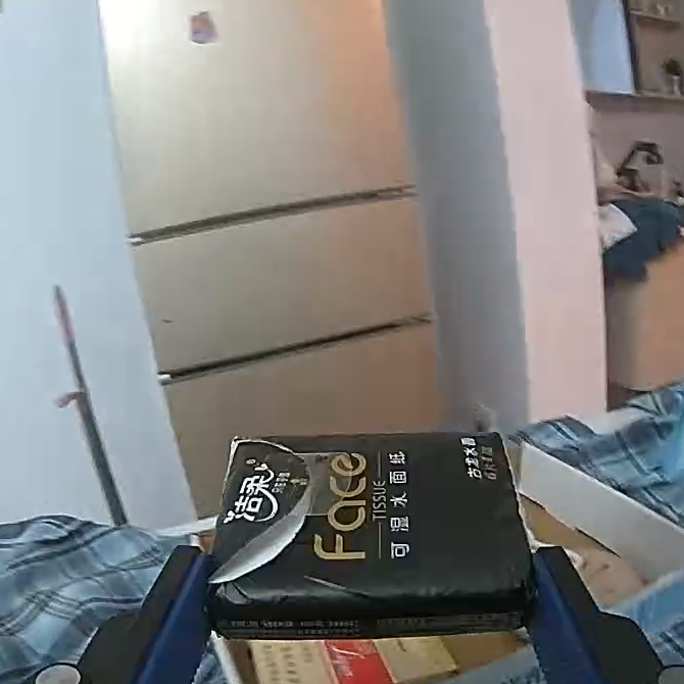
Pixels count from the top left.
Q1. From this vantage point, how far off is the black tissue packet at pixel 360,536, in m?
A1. About 0.119 m

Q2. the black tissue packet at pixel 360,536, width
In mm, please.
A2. About 61 mm

